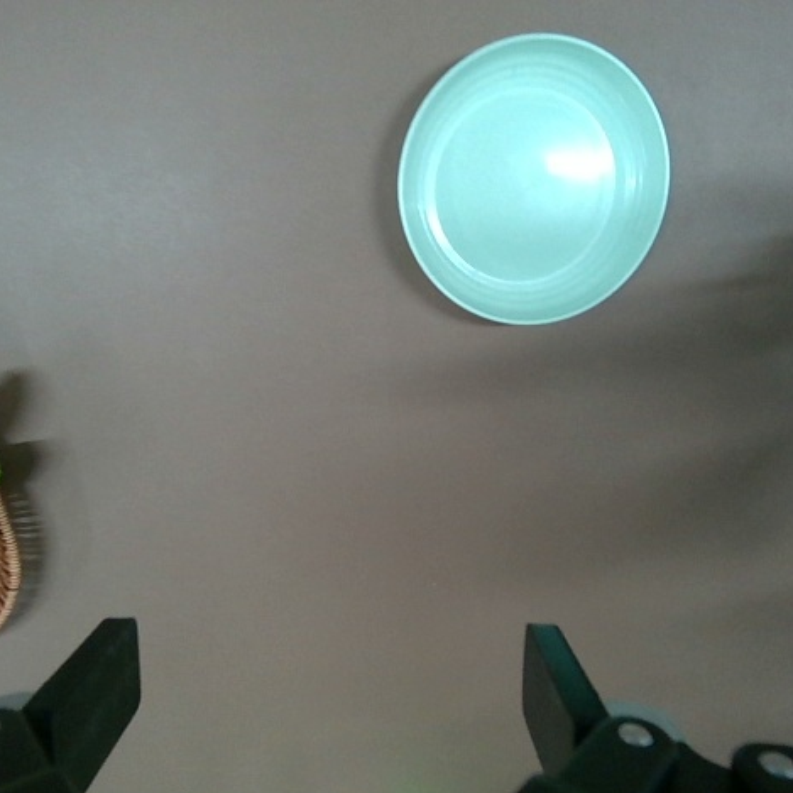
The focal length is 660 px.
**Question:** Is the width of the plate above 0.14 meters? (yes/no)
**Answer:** Yes

